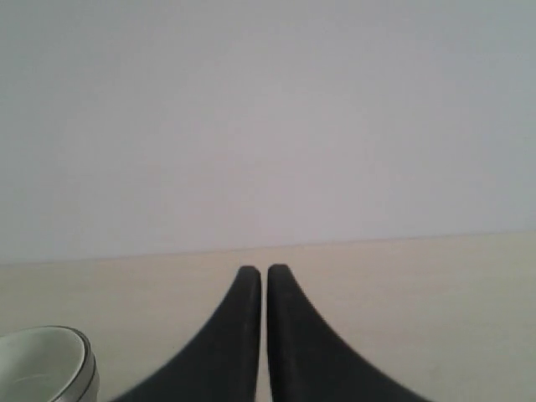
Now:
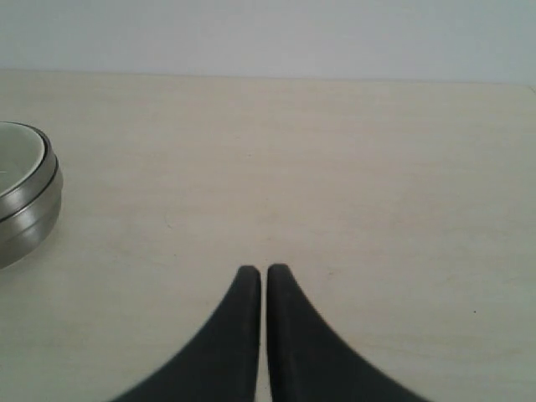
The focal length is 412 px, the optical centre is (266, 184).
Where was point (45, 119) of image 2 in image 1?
[80, 311]
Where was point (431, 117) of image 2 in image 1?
[444, 273]
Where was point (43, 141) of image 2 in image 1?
[83, 342]
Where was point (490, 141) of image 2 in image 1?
[506, 294]
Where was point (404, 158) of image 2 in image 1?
[424, 320]
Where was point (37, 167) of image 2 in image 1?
[77, 373]
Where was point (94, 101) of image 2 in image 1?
[125, 287]
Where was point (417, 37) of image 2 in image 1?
[414, 199]
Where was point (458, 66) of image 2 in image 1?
[459, 220]
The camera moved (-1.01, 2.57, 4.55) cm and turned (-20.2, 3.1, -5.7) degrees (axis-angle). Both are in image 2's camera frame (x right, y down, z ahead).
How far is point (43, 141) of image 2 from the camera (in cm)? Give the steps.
In image 1: (83, 342)
Lens distortion: small
With the camera's turn undone = (83, 342) rotated by (20.2, -3.1, 5.7) degrees = (60, 173)
Shift in y = 173 - 141 = 32 px
Pixels from centre = 173 - 184 = -11 px
Depth = (focal length * move down - pixels from centre * move ahead) / shift = (412 * 2.57 - (-11) * 4.55) / 32 = (1058.84 - (-50.05)) / 32 = 1108.89 / 32 = 34.7 cm
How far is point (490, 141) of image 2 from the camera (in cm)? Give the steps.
In image 1: (506, 294)
Lens distortion: small
With the camera's turn undone = (506, 294) rotated by (20.2, -3.1, 5.7) degrees = (464, 166)
Shift in x = 464 - 490 = -26 px
Pixels from centre = 464 - 266 = 198 px
Depth = (focal length * move right - pixels from centre * move ahead) / shift = (412 * (-1.01) - 198 * 4.55) / (-26) = (-416.12 - 900.9) / (-26) = -1317.02 / (-26) = 50.7 cm
